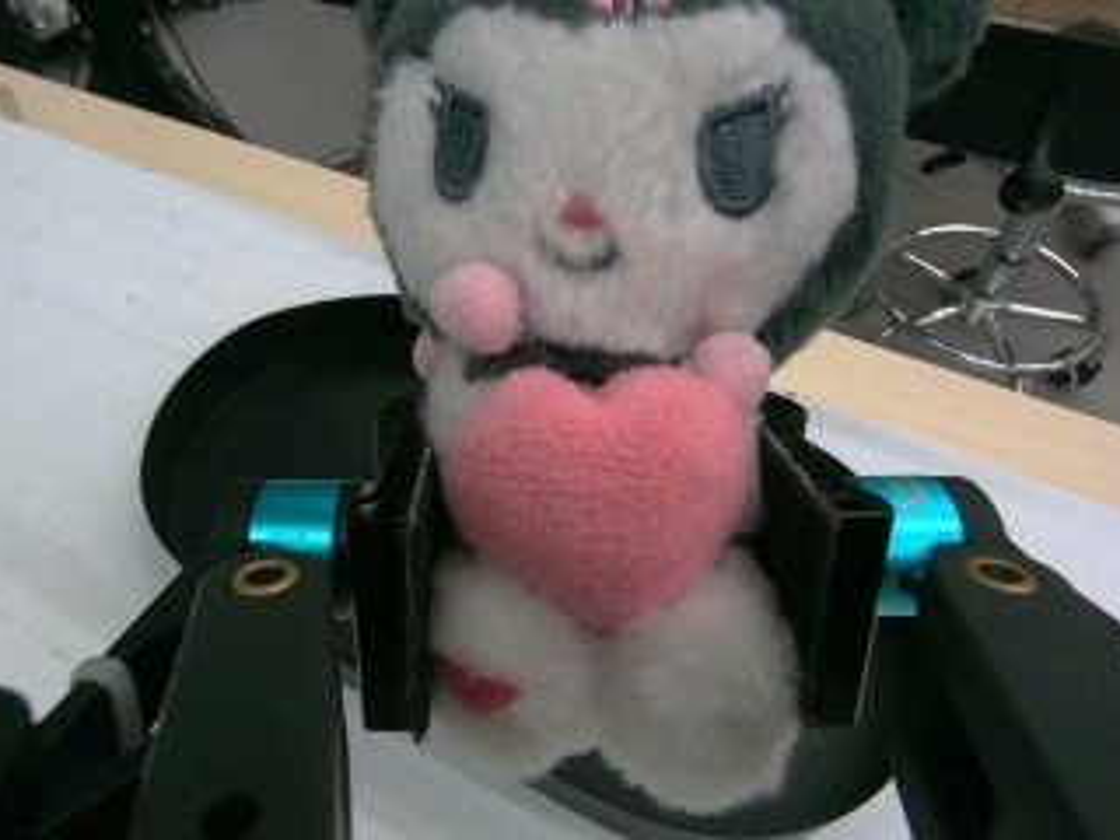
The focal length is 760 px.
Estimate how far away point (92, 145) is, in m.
0.527
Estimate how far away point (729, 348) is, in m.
0.070
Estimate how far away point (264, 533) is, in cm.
7.8
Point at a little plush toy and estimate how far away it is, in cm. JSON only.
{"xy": [635, 148], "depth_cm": 6.4}
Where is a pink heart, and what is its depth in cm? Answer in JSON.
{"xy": [593, 481], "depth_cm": 6.5}
